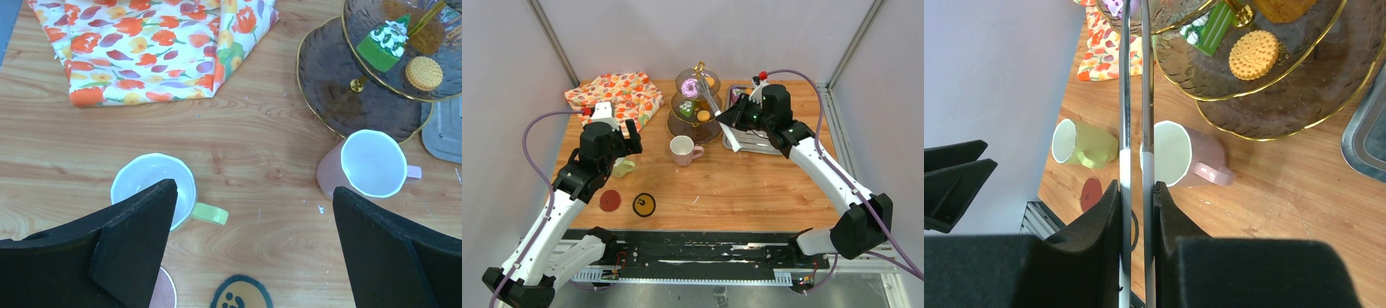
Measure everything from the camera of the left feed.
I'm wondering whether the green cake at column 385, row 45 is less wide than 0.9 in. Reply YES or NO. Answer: NO
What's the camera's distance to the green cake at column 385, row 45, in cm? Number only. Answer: 32.4
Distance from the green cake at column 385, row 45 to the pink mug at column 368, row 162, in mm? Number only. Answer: 143
